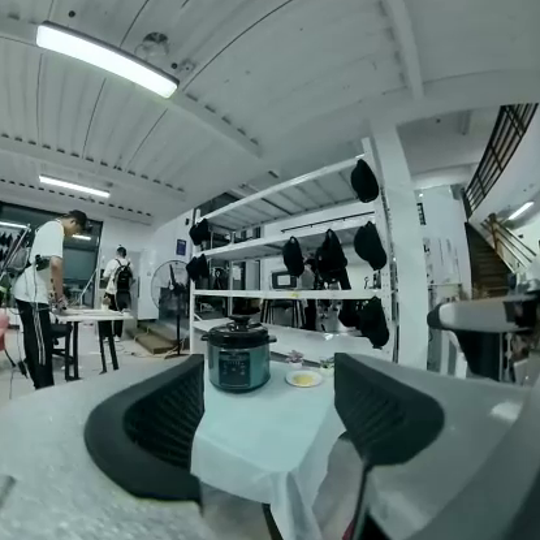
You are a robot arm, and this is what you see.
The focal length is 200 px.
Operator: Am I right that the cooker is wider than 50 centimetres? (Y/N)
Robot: N
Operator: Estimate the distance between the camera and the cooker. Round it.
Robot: It's about 64 centimetres away.
